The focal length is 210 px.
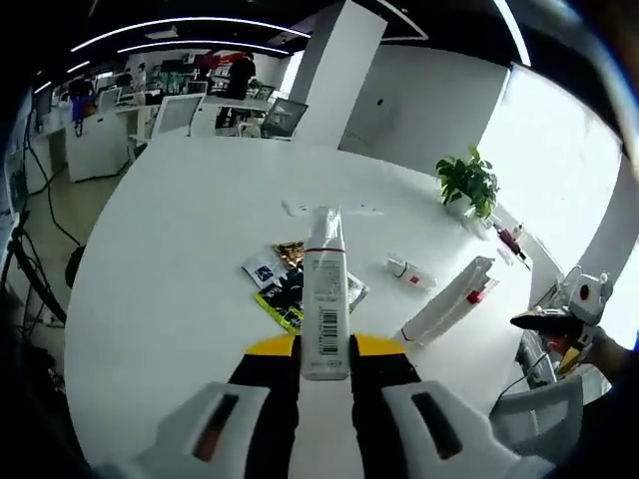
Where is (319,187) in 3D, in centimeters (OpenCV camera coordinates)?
(-1.4, -15.6, 61.4)

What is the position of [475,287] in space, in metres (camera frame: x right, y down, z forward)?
(0.195, 0.062, 0.213)

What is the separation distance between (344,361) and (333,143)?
3191mm

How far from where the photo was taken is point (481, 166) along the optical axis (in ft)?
2.627

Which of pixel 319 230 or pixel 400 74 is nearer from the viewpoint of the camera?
pixel 319 230

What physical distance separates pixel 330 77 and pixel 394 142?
52.58 inches

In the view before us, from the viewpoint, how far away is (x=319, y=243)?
14.3 centimetres

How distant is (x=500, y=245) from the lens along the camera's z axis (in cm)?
90.9

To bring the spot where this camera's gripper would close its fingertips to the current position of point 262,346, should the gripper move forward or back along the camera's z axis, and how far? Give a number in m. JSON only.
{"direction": "back", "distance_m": 0.030}

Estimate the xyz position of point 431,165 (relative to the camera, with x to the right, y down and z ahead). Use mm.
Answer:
(1417, -976, 2379)

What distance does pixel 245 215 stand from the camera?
409mm

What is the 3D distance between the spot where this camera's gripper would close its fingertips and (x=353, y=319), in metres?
0.194

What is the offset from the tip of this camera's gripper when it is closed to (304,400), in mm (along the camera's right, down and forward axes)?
(-20, 132, 64)

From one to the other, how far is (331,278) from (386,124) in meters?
3.417

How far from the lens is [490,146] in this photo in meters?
1.700

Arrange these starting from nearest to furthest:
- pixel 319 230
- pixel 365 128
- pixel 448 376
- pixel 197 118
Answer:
pixel 319 230, pixel 448 376, pixel 197 118, pixel 365 128

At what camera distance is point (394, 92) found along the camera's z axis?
2587mm

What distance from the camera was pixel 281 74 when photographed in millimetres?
4680

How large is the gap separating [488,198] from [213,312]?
1.117 meters

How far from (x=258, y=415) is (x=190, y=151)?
0.783m

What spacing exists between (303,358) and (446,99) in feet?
10.273

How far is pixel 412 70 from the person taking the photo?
87.33 inches

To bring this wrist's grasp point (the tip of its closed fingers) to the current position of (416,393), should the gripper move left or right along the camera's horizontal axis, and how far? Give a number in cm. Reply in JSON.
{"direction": "right", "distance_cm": 3.4}

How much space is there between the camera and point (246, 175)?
546 millimetres

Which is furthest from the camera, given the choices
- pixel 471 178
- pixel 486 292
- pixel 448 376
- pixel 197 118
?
pixel 197 118

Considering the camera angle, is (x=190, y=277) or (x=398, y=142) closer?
(x=190, y=277)

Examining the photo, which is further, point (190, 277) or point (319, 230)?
point (190, 277)
